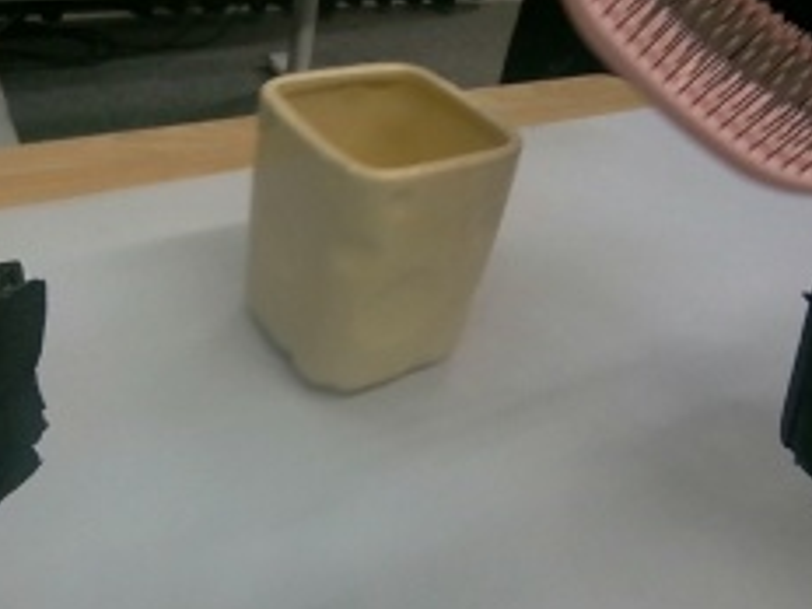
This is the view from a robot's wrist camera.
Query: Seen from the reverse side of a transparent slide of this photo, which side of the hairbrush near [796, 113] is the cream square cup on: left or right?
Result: right
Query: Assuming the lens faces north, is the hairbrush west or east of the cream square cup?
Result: east
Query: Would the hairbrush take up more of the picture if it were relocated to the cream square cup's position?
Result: no
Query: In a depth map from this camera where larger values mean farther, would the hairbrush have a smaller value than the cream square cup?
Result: yes
